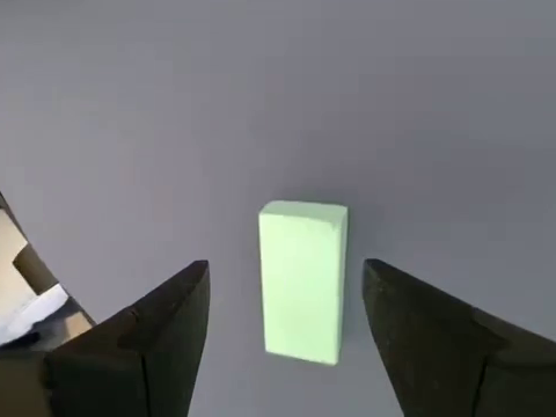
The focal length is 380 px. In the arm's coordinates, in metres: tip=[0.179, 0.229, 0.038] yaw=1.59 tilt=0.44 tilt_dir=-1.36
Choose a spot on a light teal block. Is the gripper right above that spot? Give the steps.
Light teal block: at (301, 226)
Going straight down, the gripper lands at: (306, 240)
Gap right in the picture ≈ -0.002 m
Gap up in the picture ≈ 0.005 m
Picture right, in the arm's axes = (cos(yaw), sin(yaw)) = (cos(1.59), sin(1.59)) = (-0.019, 1.000)
Picture up, in the arm's axes = (-sin(yaw), cos(yaw)) = (-1.000, -0.019)
Move = gap right × picture right + gap up × picture up = -0.002 × (-0.019, 1.000) + 0.005 × (-1.000, -0.019) = (-0.005, -0.002) m
Target = tip + move = (0.179, 0.229) + (-0.005, -0.002) = (0.174, 0.227) m
Distance to move = √((-0.005)² + (-0.002)²) = 0.005 m
Lined up (within 0.02 m)? 0.005 < 0.02, so yes
